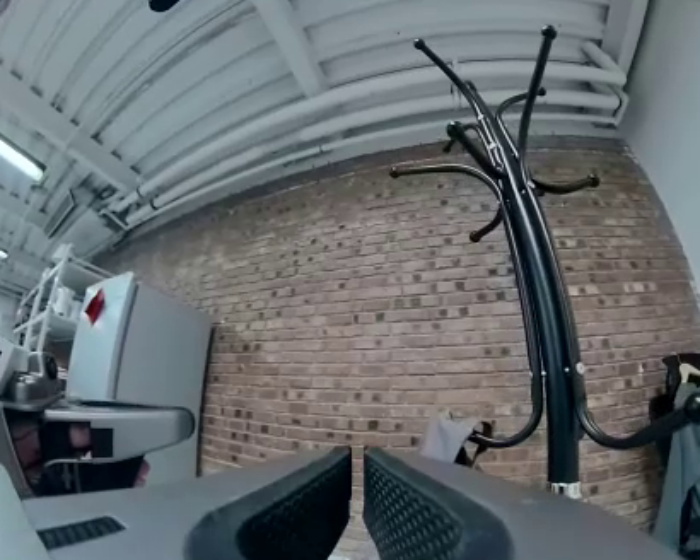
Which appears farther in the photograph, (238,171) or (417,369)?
(238,171)

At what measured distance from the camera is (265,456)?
1.02 metres

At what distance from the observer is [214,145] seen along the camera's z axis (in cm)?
149.6

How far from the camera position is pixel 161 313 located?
3.437 feet

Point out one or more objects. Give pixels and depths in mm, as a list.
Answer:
- cap (455, 437): 230 mm

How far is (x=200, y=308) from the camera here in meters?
1.52

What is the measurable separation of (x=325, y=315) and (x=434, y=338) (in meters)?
0.52

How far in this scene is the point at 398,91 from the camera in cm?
132.2

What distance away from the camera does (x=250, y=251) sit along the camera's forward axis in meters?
1.56

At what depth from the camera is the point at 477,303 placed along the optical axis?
1034 mm

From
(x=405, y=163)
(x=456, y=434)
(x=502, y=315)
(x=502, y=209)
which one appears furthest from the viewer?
(x=405, y=163)

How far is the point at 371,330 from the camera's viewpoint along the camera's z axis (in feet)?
3.70

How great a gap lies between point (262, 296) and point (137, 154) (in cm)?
189.8

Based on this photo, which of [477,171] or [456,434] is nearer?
[456,434]

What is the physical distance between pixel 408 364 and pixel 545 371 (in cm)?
84.1

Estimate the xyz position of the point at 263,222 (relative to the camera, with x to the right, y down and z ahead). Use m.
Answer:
(-0.560, -0.379, 1.639)

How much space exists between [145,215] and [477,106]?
255.5 centimetres

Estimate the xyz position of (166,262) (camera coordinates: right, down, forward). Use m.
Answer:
(-1.490, -0.179, 1.863)
